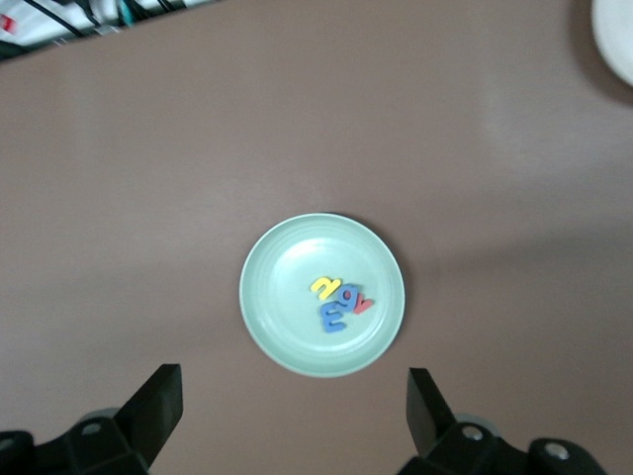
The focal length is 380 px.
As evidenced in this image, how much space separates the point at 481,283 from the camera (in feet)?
1.499

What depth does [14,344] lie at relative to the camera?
22.15 inches

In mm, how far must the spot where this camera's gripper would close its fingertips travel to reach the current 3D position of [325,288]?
311

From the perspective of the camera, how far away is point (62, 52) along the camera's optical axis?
51.1cm

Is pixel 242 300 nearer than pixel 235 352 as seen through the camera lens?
Yes

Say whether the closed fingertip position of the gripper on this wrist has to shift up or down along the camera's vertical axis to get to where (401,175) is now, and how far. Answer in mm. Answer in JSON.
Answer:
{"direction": "up", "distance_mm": 141}

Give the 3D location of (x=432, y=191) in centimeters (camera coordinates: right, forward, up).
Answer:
(13.5, 45.6, 6.0)

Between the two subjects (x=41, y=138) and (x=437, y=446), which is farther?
(x=41, y=138)

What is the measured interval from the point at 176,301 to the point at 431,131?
394 millimetres

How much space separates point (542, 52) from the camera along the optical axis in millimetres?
426

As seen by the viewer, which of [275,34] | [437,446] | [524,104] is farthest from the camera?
[275,34]

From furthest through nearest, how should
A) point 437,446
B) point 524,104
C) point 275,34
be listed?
1. point 275,34
2. point 524,104
3. point 437,446

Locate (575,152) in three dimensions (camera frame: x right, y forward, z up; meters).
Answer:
(0.289, 0.429, 0.100)

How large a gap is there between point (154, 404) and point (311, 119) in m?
0.403

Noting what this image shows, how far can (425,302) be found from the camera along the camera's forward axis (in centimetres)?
46.9

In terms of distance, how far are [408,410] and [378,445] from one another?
0.404m

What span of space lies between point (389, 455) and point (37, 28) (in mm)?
734

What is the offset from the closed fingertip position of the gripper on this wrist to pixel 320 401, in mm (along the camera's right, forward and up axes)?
(12, 336, -147)

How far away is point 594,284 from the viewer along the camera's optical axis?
43.8 cm

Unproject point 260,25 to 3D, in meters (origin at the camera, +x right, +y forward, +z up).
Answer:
(-0.073, 0.469, 0.266)

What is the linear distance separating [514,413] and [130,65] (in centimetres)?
65.8

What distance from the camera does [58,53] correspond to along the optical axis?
1.681 ft

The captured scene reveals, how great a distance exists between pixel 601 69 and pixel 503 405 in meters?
0.401

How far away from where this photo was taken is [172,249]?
1.680 feet

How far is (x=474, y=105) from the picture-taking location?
441 mm

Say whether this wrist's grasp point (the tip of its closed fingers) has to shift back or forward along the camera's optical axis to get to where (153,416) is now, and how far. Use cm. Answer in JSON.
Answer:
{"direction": "back", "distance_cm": 4.0}

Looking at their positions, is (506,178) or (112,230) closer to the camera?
(506,178)
